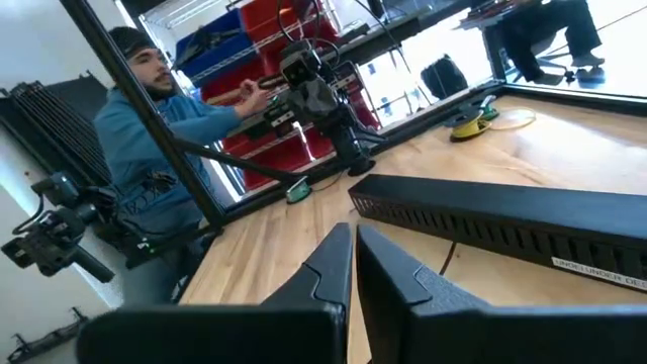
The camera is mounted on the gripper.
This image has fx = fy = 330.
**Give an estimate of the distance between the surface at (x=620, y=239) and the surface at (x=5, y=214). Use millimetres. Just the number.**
3045

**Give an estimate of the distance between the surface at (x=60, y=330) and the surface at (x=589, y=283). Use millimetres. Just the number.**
3684

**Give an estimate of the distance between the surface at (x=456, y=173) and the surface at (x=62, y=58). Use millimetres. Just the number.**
3171

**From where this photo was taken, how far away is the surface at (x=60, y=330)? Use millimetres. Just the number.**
2748

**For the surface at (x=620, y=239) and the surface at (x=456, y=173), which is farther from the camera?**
surface at (x=456, y=173)

